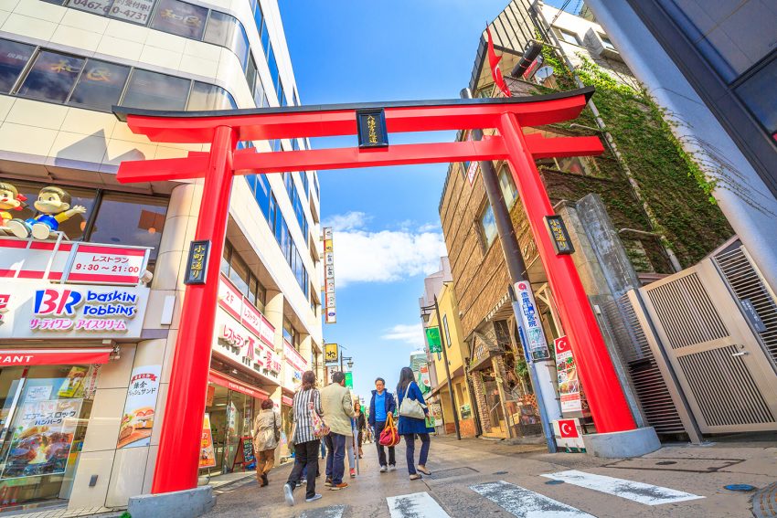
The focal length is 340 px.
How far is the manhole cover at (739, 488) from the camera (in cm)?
246.5
